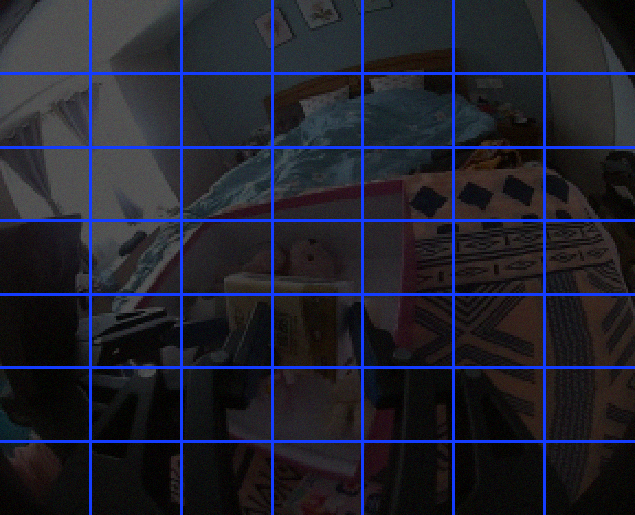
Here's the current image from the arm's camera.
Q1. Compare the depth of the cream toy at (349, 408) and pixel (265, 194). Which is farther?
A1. pixel (265, 194)

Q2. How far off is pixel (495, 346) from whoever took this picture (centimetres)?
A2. about 15.7 centimeters

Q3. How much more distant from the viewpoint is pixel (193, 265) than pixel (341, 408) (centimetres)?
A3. about 16.5 centimeters

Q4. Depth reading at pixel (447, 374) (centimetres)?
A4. about 6.5 centimeters

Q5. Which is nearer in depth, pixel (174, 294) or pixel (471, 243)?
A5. pixel (471, 243)

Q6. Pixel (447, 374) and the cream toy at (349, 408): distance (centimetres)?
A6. about 12.9 centimeters

